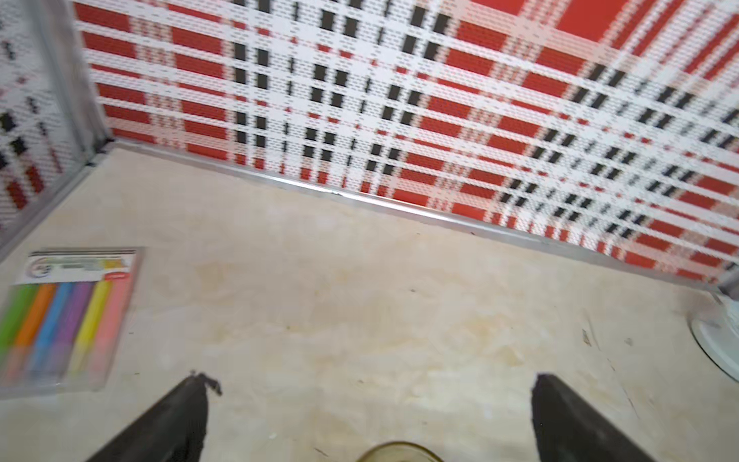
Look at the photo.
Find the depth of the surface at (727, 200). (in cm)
58.6 centimeters

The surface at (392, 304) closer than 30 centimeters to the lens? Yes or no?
no

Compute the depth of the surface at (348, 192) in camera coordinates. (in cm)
61.0 centimeters

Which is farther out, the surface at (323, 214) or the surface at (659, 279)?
the surface at (659, 279)

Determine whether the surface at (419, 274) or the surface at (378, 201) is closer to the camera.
the surface at (419, 274)

